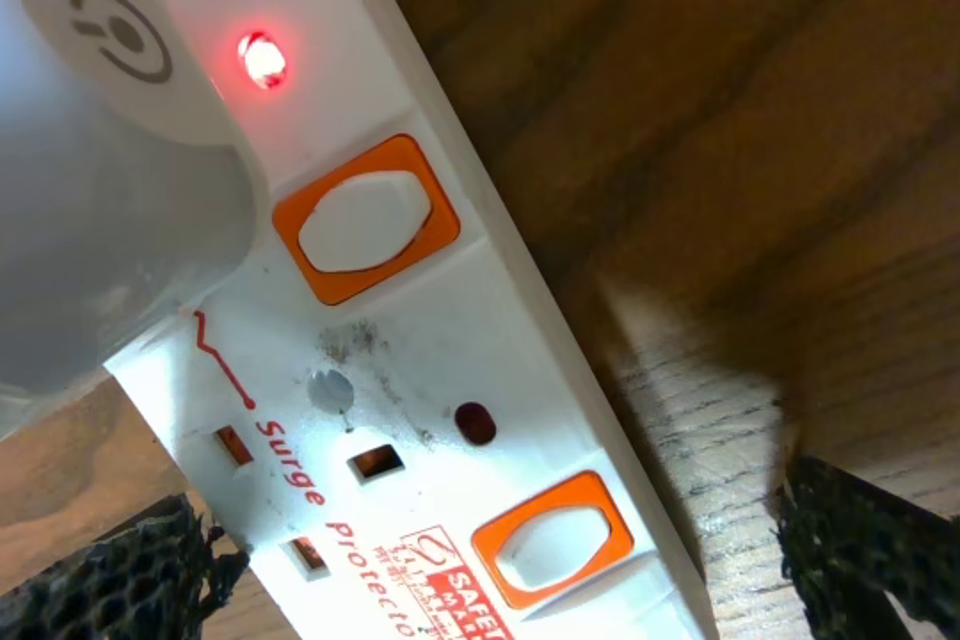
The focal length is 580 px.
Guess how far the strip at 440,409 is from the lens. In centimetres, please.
7.9 cm
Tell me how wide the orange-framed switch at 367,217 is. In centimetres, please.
2.1 cm
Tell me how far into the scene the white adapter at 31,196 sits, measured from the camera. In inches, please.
1.8 in
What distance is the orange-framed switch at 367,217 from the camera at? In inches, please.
2.9 in
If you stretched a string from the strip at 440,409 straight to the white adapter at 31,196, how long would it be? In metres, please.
0.051 m
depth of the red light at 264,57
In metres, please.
0.069 m
